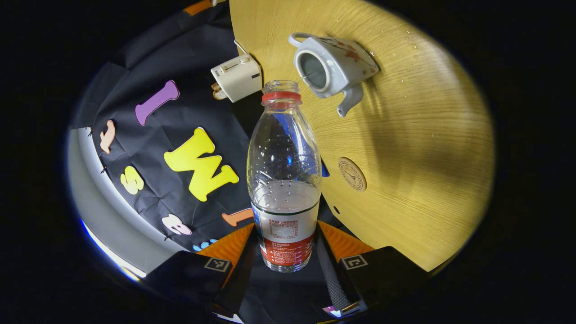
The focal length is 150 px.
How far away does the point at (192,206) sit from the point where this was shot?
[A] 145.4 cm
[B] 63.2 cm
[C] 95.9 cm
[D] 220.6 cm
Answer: [B] 63.2 cm
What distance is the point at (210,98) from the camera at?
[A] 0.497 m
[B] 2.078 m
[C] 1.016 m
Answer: [A] 0.497 m
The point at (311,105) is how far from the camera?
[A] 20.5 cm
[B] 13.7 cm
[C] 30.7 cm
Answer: [C] 30.7 cm
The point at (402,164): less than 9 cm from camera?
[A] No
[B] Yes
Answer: [A] No
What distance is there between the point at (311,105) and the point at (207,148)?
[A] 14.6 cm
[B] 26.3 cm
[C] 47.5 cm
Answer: [C] 47.5 cm
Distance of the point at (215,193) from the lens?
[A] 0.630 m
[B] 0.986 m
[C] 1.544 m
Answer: [A] 0.630 m
